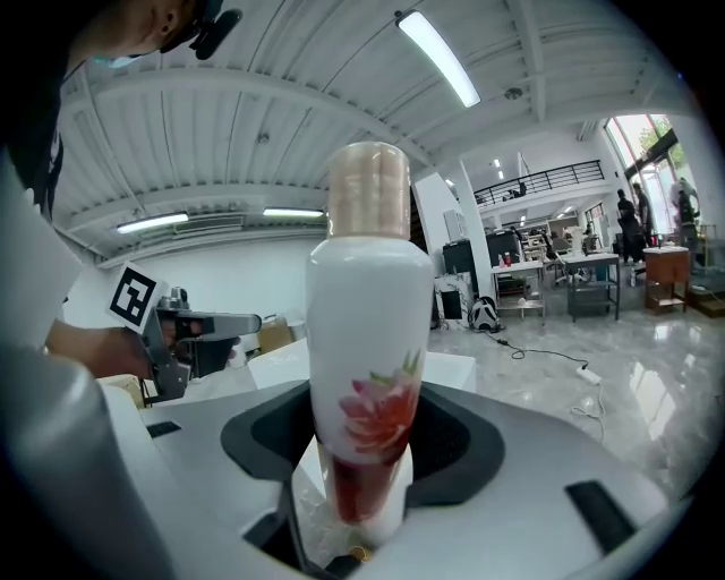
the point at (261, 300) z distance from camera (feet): 11
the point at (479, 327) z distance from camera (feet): 7
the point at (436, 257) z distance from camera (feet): 10
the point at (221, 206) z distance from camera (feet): 7
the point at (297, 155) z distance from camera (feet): 6
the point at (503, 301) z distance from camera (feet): 7
